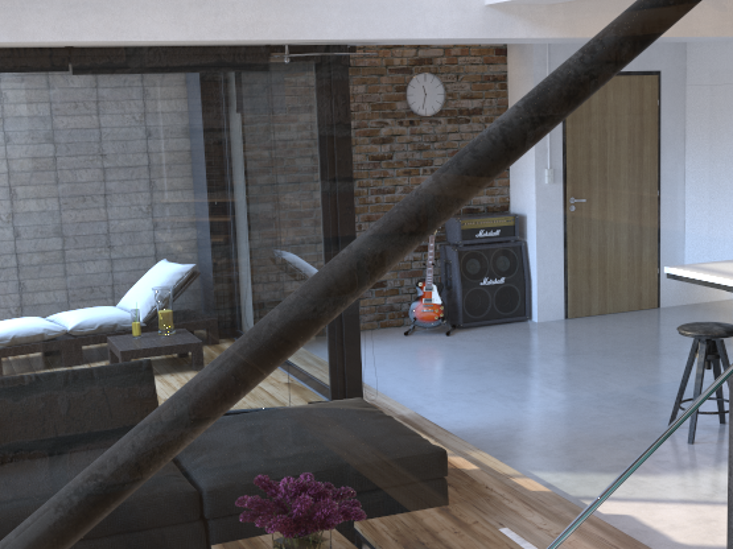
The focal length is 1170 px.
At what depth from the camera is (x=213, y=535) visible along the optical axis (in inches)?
18.4

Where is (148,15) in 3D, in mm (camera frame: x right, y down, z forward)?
(-79, -94, 435)

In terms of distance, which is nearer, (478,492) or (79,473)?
(79,473)

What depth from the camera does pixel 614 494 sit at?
18.6ft

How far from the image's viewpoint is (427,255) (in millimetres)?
486

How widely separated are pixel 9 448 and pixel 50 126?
12 centimetres

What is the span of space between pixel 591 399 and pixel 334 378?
0.12 m

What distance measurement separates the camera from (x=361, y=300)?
0.48 metres

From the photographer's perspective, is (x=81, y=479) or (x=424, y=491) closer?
(x=81, y=479)

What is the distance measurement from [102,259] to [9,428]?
7cm

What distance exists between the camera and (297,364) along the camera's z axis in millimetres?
472

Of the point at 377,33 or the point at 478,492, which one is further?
the point at 478,492

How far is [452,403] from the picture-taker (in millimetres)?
499

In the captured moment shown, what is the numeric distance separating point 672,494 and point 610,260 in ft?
17.8

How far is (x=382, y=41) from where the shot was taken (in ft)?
1.54

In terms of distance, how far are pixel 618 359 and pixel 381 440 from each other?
0.39 ft

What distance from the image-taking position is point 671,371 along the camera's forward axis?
54 cm

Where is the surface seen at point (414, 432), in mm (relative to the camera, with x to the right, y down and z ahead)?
(20, 67, 494)

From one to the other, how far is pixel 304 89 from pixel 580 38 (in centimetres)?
13

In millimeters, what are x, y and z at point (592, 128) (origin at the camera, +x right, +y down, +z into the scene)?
(99, -64, 508)

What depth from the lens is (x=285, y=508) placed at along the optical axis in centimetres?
48
